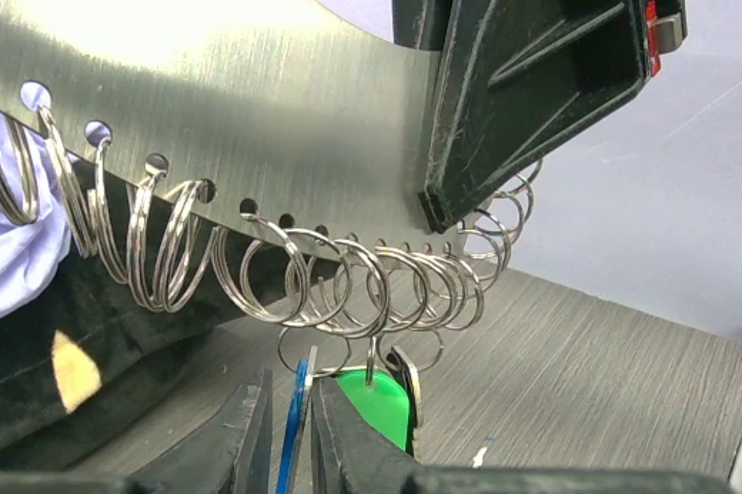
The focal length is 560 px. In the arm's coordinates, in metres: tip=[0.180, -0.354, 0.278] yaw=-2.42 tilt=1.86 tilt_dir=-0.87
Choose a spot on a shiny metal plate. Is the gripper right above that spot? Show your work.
Shiny metal plate: at (240, 103)
Spot straight below the gripper: (288, 382)
Gap right in the picture: about -0.003 m
Gap up in the picture: about -0.013 m, after correcting for the viewing angle (in raw pixels, the point is above the landing spot)
Picture right, in the arm's axes = (cos(yaw), sin(yaw)) = (cos(-2.42), sin(-2.42)) = (-0.751, -0.661)
Picture up, in the arm's axes = (-sin(yaw), cos(yaw)) = (0.661, -0.751)
Move = gap right * picture right + gap up * picture up = -0.003 * (-0.751, -0.661) + (-0.013) * (0.661, -0.751) = (-0.006, 0.012) m
New position = tip + move = (0.180, -0.354) + (-0.006, 0.012) = (0.174, -0.342) m
Distance to move = sqrt((-0.006)^2 + 0.012^2) = 0.013 m
Lined up (within 0.02 m)? 0.013 < 0.02, so yes
